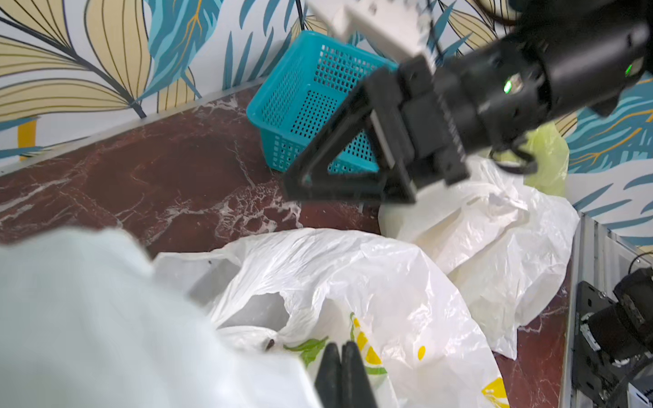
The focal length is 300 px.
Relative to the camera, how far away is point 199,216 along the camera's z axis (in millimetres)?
434

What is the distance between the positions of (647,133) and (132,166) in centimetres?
90.0

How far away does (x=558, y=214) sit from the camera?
0.351 m

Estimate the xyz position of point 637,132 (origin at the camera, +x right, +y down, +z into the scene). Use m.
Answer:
(0.600, -0.131, 0.550)

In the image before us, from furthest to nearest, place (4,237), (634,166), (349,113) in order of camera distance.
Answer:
(634,166) > (4,237) > (349,113)

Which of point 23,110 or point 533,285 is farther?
point 23,110

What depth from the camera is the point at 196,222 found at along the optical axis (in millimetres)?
427

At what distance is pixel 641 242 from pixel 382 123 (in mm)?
835

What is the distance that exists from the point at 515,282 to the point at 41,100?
639mm

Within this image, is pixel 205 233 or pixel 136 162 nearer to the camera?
pixel 205 233

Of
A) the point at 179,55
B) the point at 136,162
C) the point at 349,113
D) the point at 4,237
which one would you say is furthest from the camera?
the point at 179,55

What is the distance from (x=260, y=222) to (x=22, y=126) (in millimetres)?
330

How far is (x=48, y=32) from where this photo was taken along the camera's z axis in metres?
0.375

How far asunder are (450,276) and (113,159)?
491 millimetres

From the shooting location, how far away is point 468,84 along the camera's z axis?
162 millimetres

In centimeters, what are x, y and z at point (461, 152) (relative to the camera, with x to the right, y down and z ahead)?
(6.8, -2.5, 14.9)

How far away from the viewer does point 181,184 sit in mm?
456

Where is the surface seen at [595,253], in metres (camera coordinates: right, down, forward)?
(0.552, 0.093, 0.604)

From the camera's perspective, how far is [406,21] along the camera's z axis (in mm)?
180

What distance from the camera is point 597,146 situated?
0.600 metres

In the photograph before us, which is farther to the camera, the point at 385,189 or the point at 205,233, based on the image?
the point at 205,233

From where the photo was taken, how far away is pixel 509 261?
352 mm

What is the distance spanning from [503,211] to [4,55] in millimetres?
611
